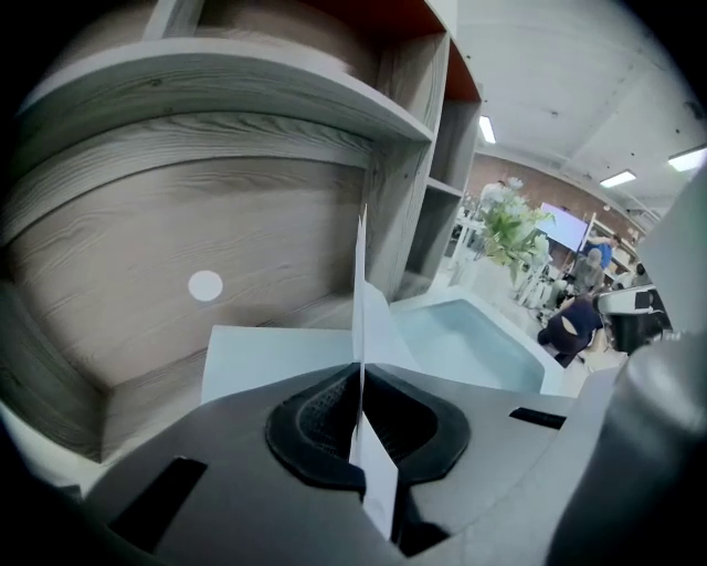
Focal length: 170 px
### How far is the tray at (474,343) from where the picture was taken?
294 mm

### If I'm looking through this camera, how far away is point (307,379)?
82 mm

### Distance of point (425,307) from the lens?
331 mm

